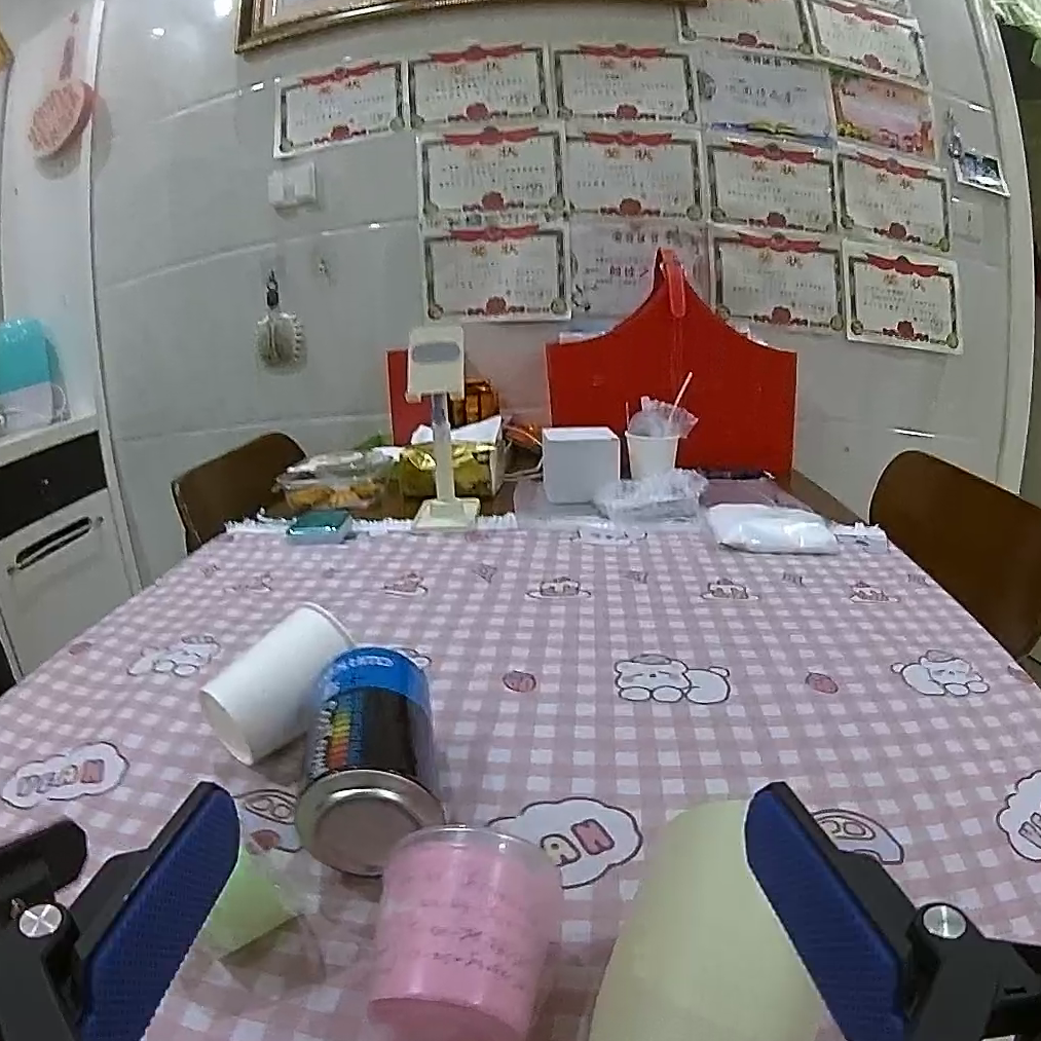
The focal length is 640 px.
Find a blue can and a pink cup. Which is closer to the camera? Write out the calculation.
Blue can: at (369, 750), depth ≈ 25.8 cm
Pink cup: at (472, 899), depth ≈ 19.3 cm
Compare the depths: 19.3 < 25.8
Closer to the camera: pink cup
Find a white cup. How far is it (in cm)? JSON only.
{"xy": [255, 700], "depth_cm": 33.0}
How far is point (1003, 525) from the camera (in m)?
0.569
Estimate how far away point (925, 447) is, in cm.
105.1
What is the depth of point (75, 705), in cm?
40.4
